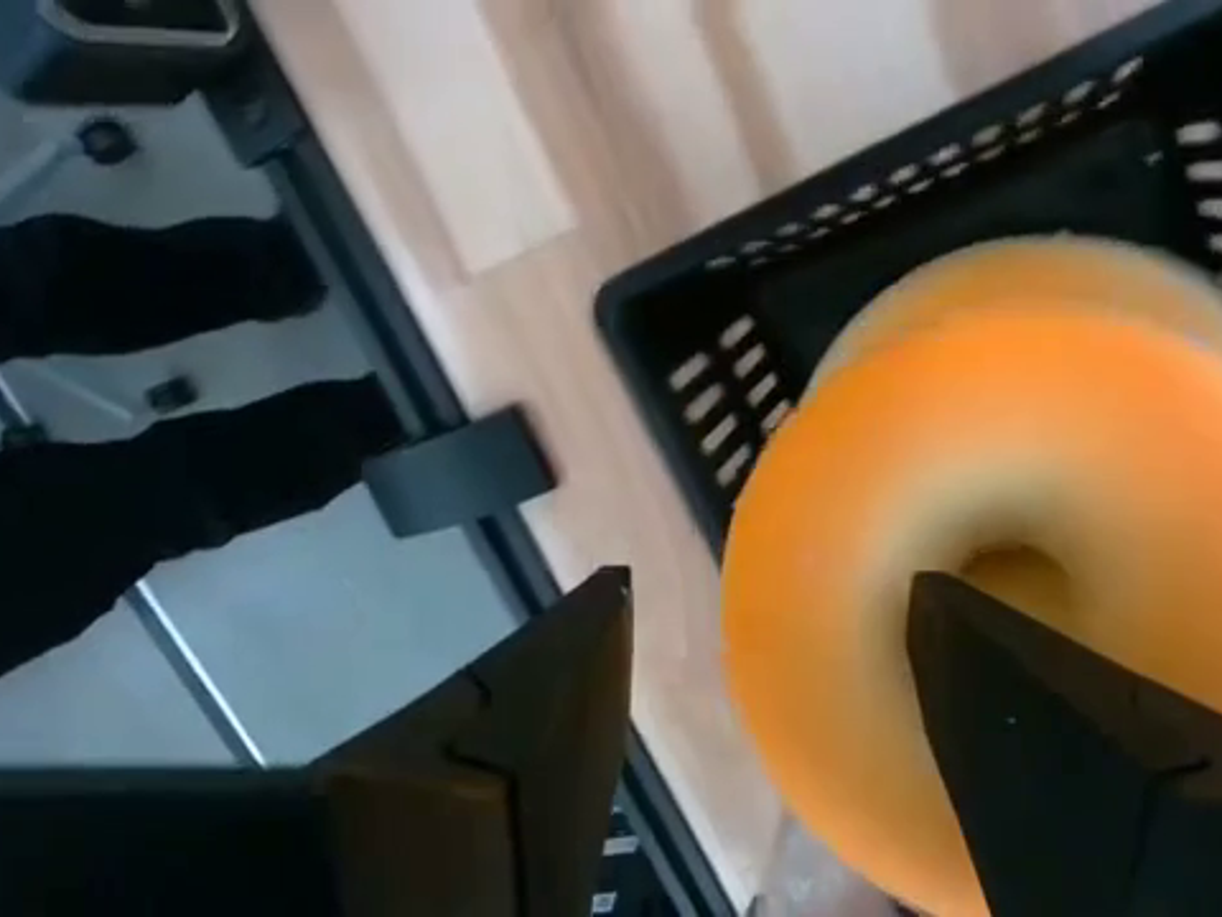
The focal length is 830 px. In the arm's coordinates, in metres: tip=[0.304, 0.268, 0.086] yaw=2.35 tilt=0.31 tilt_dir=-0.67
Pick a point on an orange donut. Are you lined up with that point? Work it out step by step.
Orange donut: pixel (1037, 429)
Spot straight below the gripper: (777, 600)
Error right in the picture ≈ 0.029 m
Error up in the picture ≈ 0.025 m
Picture right, in the arm's axes = (cos(yaw), sin(yaw)) = (cos(2.35), sin(2.35)) = (-0.703, 0.711)
Picture up, in the arm's axes = (-sin(yaw), cos(yaw)) = (-0.711, -0.703)
Move = error right × picture right + error up × picture up = 0.029 × (-0.703, 0.711) + 0.025 × (-0.711, -0.703) = (-0.038, 0.003) m
Goal = tip + move = (0.304, 0.268) + (-0.038, 0.003) = (0.266, 0.271) m
Length of the move = √((-0.038)² + 0.003²) = 0.038 m
Lined up (within 0.02 m)? 0.038 ≥ 0.02, so no
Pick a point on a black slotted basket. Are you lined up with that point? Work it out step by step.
Black slotted basket: pixel (1172, 141)
Spot straight below the gripper: (777, 600)
Error right in the picture ≈ 0.053 m
Error up in the picture ≈ 0.056 m
Picture right, in the arm's axes = (cos(yaw), sin(yaw)) = (cos(2.35), sin(2.35)) = (-0.703, 0.711)
Picture up, in the arm's axes = (-sin(yaw), cos(yaw)) = (-0.711, -0.703)
Move = error right × picture right + error up × picture up = 0.053 × (-0.703, 0.711) + 0.056 × (-0.711, -0.703) = (-0.077, -0.002) m
Goal = tip + move = (0.304, 0.268) + (-0.077, -0.002) = (0.227, 0.266) m
Length of the move = √((-0.077)² + (-0.002)²) = 0.077 m
Lined up (within 0.02 m)? 0.077 ≥ 0.02, so no
